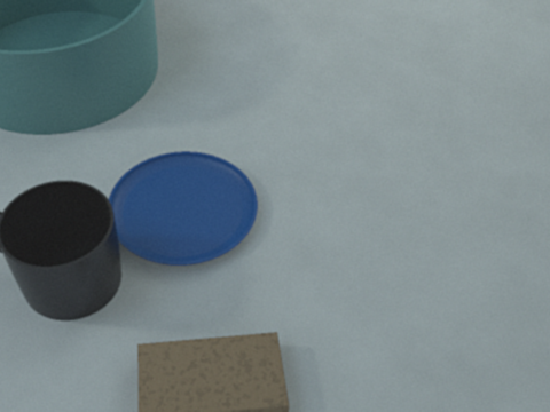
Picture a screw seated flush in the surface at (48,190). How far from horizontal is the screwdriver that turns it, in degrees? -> roughly 2 deg
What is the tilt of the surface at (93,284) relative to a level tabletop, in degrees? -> roughly 88 deg
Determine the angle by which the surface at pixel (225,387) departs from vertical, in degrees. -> roughly 90 deg
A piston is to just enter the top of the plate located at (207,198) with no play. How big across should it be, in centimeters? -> roughly 13 centimeters
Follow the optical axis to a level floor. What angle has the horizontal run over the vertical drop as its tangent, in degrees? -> roughly 41 deg
